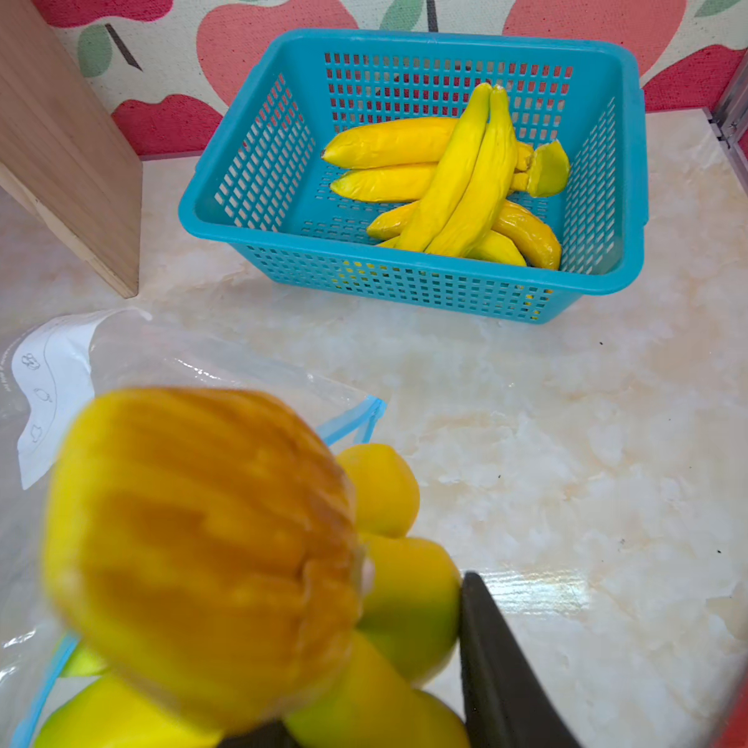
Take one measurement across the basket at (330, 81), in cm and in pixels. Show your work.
True size ≈ 36.3 cm
Edges: (199, 161), (647, 187)
Size in the image = √((647 − 199)² + (187 − 161)²) = 449 px
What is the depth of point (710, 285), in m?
0.399
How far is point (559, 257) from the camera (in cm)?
39.0
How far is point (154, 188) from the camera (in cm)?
51.8
